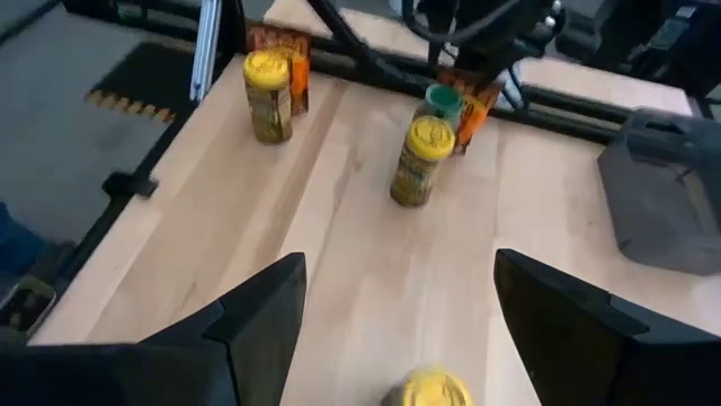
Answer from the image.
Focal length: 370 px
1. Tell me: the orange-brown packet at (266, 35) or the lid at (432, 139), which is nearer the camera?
the lid
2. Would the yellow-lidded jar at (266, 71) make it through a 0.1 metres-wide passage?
yes
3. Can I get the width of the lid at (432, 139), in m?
0.048 metres
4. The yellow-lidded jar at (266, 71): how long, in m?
0.110 metres
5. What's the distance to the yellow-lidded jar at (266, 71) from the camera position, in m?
0.394 metres
